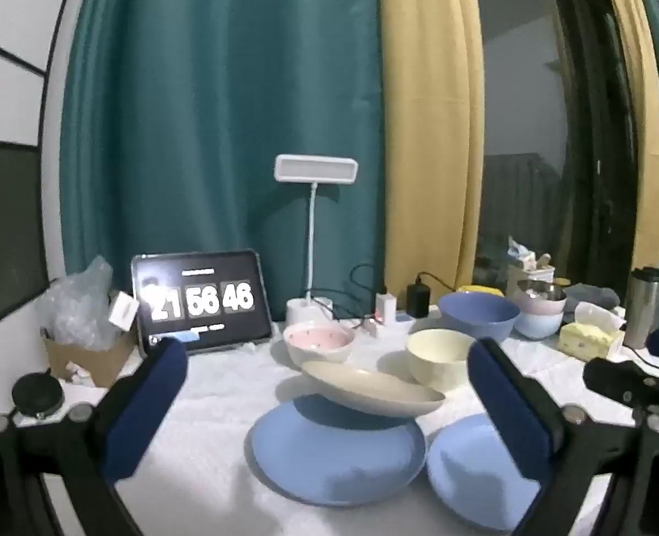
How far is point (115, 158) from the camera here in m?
0.557

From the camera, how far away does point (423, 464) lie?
0.301 meters

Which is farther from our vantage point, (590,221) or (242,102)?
(590,221)

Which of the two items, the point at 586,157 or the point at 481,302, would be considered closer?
the point at 481,302

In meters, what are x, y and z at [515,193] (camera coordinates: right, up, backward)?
(0.833, 0.318, -1.338)

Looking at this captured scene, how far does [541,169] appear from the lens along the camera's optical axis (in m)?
1.313

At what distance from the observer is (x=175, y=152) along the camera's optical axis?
0.569 metres

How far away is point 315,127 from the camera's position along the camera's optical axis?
24.81 inches

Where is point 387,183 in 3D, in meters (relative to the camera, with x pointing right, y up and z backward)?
(0.121, 0.176, -0.692)

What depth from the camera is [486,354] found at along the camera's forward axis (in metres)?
0.097

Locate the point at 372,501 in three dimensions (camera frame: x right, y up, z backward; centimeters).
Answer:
(4.1, -22.2, -26.7)

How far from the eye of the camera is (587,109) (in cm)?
99.4

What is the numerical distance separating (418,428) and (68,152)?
698mm

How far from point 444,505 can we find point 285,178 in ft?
1.755

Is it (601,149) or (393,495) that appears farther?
(601,149)

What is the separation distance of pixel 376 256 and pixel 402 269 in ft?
0.219

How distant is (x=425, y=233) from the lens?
2.342 ft

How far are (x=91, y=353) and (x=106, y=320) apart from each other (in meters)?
0.058

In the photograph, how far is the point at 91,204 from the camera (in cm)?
54.4

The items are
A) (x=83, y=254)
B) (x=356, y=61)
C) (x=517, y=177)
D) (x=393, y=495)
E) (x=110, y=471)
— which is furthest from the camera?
(x=517, y=177)

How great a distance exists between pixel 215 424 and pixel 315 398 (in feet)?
0.446

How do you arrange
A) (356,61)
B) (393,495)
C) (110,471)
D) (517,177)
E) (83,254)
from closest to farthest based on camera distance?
(110,471)
(393,495)
(83,254)
(356,61)
(517,177)

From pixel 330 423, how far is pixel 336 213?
416mm
